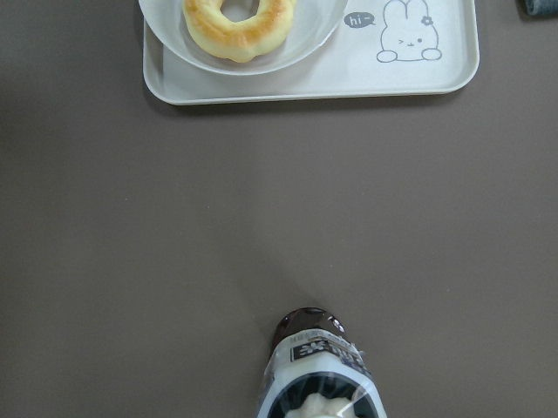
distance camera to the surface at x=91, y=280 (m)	0.37
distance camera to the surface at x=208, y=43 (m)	0.36
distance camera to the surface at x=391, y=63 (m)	0.37
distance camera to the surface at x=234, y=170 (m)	0.37
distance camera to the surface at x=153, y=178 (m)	0.37
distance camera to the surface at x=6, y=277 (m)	0.37
